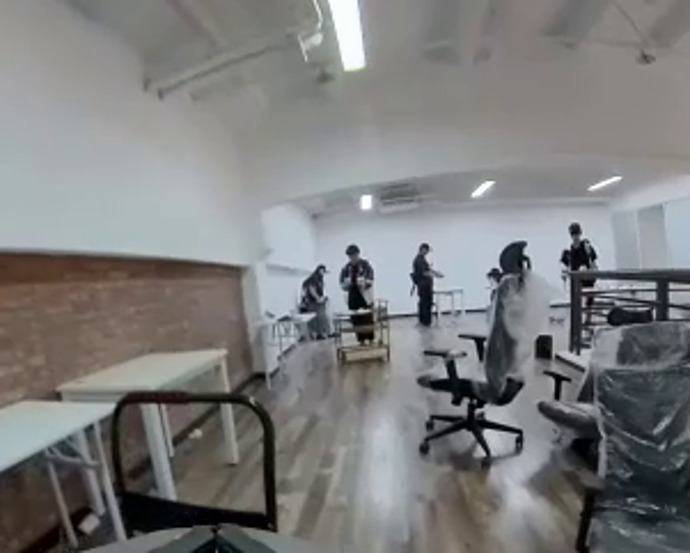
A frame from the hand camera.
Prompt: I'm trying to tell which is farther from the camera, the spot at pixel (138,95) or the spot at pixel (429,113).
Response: spot at pixel (429,113)

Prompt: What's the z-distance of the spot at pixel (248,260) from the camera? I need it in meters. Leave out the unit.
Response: 3.88

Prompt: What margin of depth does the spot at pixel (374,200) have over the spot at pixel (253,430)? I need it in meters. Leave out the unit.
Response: 3.42

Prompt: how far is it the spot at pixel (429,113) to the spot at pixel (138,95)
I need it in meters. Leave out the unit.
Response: 2.92

